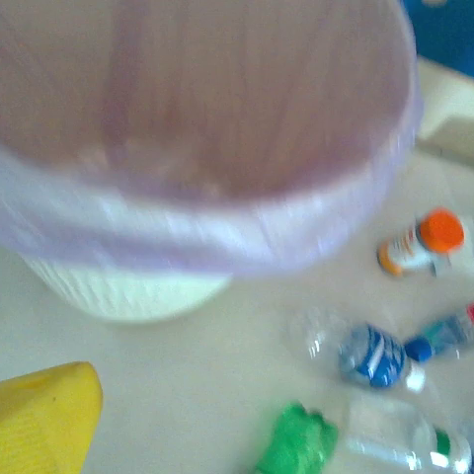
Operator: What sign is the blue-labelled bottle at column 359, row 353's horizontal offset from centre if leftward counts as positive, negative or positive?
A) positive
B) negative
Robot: B
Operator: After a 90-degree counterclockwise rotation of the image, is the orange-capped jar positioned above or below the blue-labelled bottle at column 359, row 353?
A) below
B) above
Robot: B
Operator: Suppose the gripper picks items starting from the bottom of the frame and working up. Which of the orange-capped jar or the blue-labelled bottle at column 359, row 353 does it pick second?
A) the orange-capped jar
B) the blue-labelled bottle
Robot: A
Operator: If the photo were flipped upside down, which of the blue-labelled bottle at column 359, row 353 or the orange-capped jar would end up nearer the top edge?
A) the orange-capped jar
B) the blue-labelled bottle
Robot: B
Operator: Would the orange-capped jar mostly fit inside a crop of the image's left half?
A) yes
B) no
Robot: B
